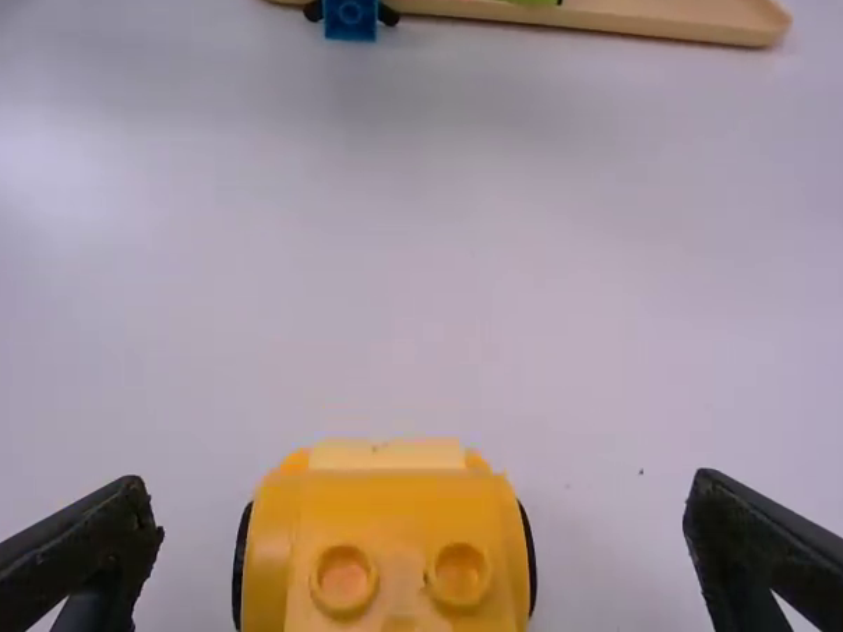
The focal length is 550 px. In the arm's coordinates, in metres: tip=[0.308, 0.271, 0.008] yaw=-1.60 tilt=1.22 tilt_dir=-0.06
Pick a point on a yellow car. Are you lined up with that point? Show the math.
Yellow car: at (387, 542)
Spot straight below the gripper: (420, 504)
Offset right in the image ≈ -0.006 m
Offset up in the image ≈ -0.008 m
Image right, in the arm's axes = (cos(yaw), sin(yaw)) = (cos(-1.60), sin(-1.60)) = (-0.029, -1.000)
Image up, in the arm's axes = (-sin(yaw), cos(yaw)) = (1.000, -0.029)
Move = offset right * image right + offset up * image up = -0.006 * (-0.029, -1.000) + (-0.008) * (1.000, -0.029) = (-0.008, 0.006) m
Target = tip + move = (0.308, 0.271) + (-0.008, 0.006) = (0.300, 0.277) m
Length of the move = sqrt((-0.008)^2 + 0.006^2) = 0.010 m
Lined up (within 0.02 m)? 0.010 < 0.02, so yes
